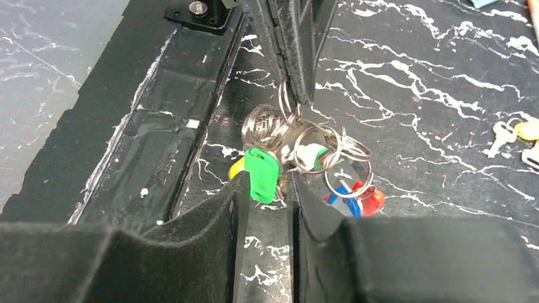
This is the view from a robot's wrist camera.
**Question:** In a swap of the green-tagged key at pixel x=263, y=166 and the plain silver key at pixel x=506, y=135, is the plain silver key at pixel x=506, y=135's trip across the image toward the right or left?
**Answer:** Left

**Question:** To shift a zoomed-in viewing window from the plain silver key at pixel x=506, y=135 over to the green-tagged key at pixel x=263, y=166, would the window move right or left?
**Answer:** Left

